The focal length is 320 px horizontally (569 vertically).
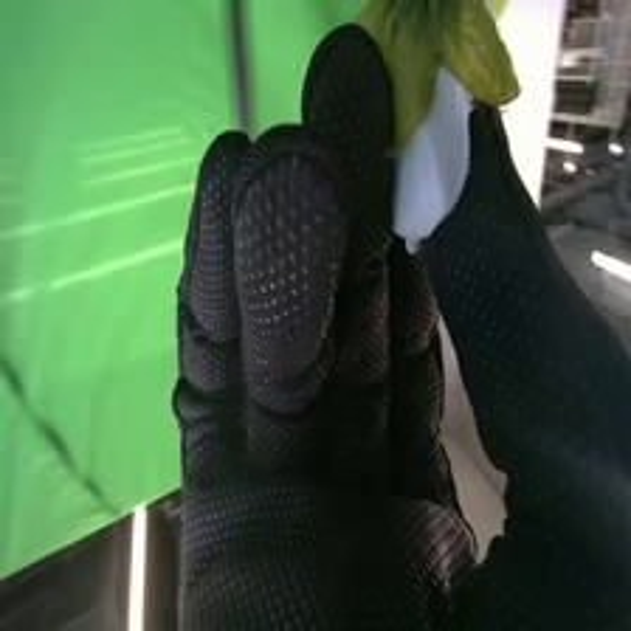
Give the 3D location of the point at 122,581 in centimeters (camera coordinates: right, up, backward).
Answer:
(-127.3, -98.0, -204.6)

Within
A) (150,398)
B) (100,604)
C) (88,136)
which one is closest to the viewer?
(88,136)

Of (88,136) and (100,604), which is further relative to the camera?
(100,604)

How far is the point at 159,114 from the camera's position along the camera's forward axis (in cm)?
99.5

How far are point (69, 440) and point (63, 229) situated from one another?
1.318 ft

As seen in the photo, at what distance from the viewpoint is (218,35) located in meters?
1.034

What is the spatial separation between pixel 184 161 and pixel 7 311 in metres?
0.547

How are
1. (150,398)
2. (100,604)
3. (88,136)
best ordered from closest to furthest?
1. (88,136)
2. (150,398)
3. (100,604)

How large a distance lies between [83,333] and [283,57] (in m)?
0.833

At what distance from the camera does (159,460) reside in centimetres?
122.7

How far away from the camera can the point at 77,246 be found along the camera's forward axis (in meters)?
0.955

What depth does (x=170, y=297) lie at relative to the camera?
1.126m

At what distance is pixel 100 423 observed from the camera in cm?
108.7

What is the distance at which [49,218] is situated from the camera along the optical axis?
2.980 ft

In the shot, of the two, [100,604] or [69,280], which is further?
[100,604]

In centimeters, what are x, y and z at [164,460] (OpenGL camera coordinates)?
(-60.2, -32.4, -123.9)

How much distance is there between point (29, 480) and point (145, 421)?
0.334m

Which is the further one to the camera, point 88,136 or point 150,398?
point 150,398

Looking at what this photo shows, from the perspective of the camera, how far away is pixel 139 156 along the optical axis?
3.251ft

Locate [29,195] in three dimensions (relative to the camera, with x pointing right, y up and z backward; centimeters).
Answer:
(-80.5, 18.4, -87.8)

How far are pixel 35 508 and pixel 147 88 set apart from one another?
0.852 meters

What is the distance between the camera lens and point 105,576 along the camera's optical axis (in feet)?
6.710

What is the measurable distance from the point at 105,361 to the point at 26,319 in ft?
0.693
